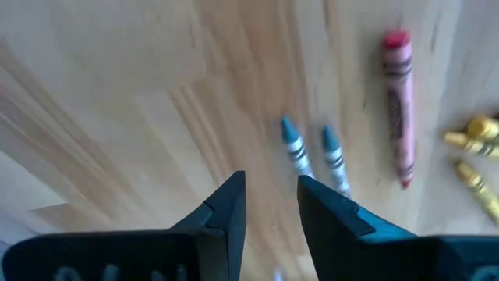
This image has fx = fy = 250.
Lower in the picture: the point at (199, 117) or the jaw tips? The jaw tips.
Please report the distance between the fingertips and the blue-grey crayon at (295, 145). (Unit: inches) Around 1.1 inches.
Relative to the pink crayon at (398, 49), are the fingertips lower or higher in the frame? Lower.
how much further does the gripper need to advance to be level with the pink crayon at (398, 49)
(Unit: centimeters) Around 0.7 centimeters.
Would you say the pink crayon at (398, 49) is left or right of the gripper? Right.
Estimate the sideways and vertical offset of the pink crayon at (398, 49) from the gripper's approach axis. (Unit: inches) 1.8 inches right, then 2.2 inches up.
